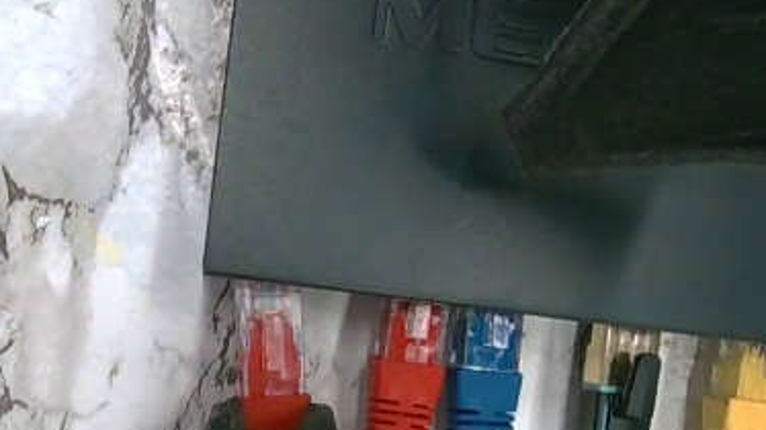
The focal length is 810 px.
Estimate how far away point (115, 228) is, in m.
0.160
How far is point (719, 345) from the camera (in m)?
0.177
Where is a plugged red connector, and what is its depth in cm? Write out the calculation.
Location: (406, 373)
Edge pixels: (366, 409), (434, 413)
Apparent size = √((434 - 366)² + (413 - 409)²) = 68 px
Real size ≈ 1.3 cm
Depth = focal length × real size / apparent size = 810 × 1.3 / 68 = 15.5 cm
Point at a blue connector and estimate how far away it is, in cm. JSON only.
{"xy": [484, 383], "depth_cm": 15.4}
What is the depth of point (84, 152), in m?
0.158
